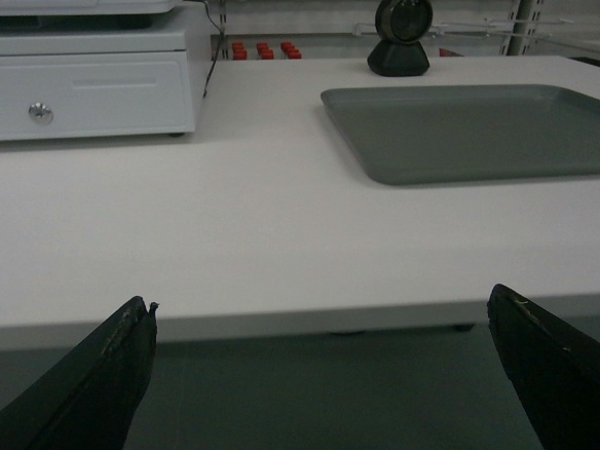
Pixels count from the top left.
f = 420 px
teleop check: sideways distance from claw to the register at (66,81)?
0.218 m to the left.
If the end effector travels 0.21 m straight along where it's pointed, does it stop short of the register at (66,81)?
Yes.
